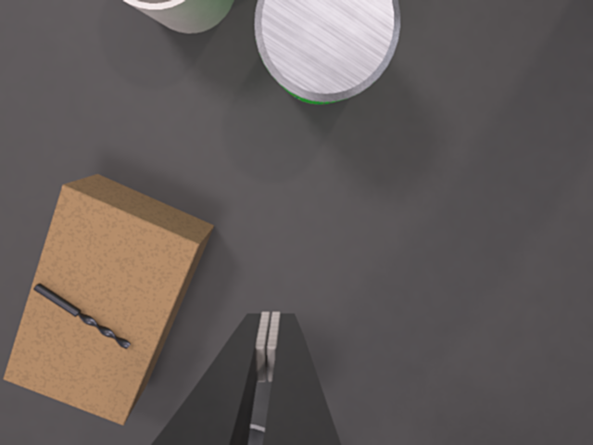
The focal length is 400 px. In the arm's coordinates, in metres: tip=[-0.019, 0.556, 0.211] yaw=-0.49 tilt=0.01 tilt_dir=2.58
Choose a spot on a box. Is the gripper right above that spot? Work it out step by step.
Box: at (112, 283)
Spot straight below the gripper: (293, 190)
Offset right in the image ~ -0.137 m
Offset up in the image ~ -0.060 m
Image right, in the arm's axes = (cos(yaw), sin(yaw)) = (cos(-0.49), sin(-0.49)) = (0.882, -0.471)
Image up, in the arm's axes = (-sin(yaw), cos(yaw)) = (0.471, 0.882)
Move = offset right * image right + offset up * image up = -0.137 * (0.882, -0.471) + (-0.060) * (0.471, 0.882) = (-0.149, 0.012) m
Target = tip + move = (-0.019, 0.556) + (-0.149, 0.012) = (-0.168, 0.568) m
Distance to move = sqrt((-0.149)**2 + 0.012**2) = 0.149 m
Lined up (within 0.02 m)? 0.149 >= 0.02, so no
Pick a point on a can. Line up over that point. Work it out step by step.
Can: at (326, 44)
Spot straight below the gripper: (293, 190)
Offset right in the image ~ 0.021 m
Offset up in the image ~ 0.096 m
Image right, in the arm's axes = (cos(yaw), sin(yaw)) = (cos(-0.49), sin(-0.49)) = (0.882, -0.471)
Image up, in the arm's axes = (-sin(yaw), cos(yaw)) = (0.471, 0.882)
Move = offset right * image right + offset up * image up = 0.021 * (0.882, -0.471) + 0.096 * (0.471, 0.882) = (0.064, 0.075) m
Target = tip + move = (-0.019, 0.556) + (0.064, 0.075) = (0.045, 0.631) m
Distance to move = sqrt(0.064**2 + 0.075**2) = 0.099 m
Lined up already (within 0.02 m)? 0.099 >= 0.02, so no
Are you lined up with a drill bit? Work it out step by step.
Drill bit: at (77, 312)
Spot straight below the gripper: (293, 190)
Offset right in the image ~ -0.164 m
Offset up in the image ~ -0.081 m
Image right, in the arm's axes = (cos(yaw), sin(yaw)) = (cos(-0.49), sin(-0.49)) = (0.882, -0.471)
Image up, in the arm's axes = (-sin(yaw), cos(yaw)) = (0.471, 0.882)
Move = offset right * image right + offset up * image up = -0.164 * (0.882, -0.471) + (-0.081) * (0.471, 0.882) = (-0.183, 0.006) m
Target = tip + move = (-0.019, 0.556) + (-0.183, 0.006) = (-0.202, 0.562) m
Distance to move = sqrt((-0.183)**2 + 0.006**2) = 0.183 m
Lined up (within 0.02 m)? 0.183 >= 0.02, so no
